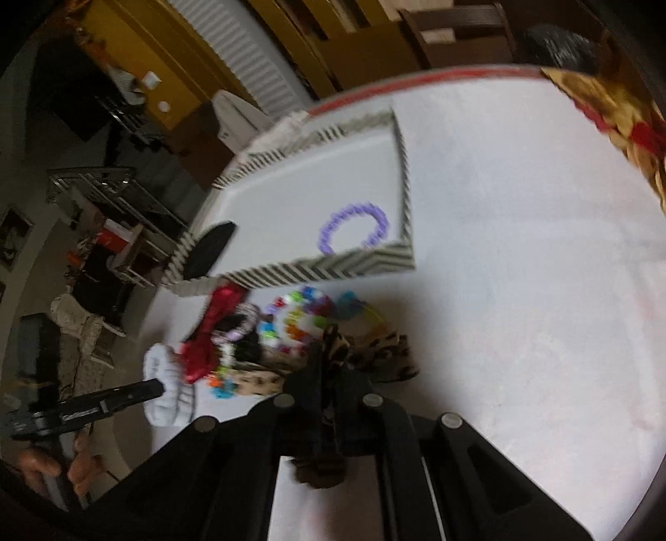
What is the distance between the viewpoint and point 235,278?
0.806ft

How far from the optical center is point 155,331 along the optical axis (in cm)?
34.1

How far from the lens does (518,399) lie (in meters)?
0.107

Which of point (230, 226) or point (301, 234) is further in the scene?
point (230, 226)

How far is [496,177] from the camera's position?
18.7cm

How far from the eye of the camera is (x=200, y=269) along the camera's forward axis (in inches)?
12.11

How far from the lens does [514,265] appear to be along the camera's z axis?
0.482 feet

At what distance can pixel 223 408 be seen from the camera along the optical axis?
20.7 cm

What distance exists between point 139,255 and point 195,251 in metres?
3.194

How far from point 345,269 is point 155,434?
1.019ft

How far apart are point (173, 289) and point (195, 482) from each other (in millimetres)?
325

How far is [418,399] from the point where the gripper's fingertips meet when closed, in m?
0.070

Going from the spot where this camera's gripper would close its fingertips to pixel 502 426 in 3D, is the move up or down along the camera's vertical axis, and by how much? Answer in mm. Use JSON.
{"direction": "down", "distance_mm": 47}

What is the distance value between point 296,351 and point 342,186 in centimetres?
19.0

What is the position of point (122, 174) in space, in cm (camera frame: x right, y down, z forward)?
(-168.2, -93.0, 150.8)

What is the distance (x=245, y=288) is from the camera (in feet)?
0.864

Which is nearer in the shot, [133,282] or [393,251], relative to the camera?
[393,251]

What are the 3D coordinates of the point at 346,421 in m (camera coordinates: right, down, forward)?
(0.008, 0.044, 0.074)

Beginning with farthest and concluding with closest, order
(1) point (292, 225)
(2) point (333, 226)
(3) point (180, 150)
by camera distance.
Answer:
1. (3) point (180, 150)
2. (1) point (292, 225)
3. (2) point (333, 226)

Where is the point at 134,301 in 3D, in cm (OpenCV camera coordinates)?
(-231.8, 21.2, 252.6)

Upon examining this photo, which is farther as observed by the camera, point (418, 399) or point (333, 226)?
point (333, 226)

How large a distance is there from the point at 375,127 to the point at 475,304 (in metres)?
0.264

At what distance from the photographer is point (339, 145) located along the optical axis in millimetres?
324

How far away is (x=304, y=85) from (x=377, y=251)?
4.071 feet

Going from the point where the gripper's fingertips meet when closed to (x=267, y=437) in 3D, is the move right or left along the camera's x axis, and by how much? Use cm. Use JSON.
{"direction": "left", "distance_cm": 1.7}

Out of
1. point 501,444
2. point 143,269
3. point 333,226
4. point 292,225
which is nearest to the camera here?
point 501,444

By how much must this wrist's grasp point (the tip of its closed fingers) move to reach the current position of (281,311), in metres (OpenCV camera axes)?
(-0.037, -0.012, 0.098)
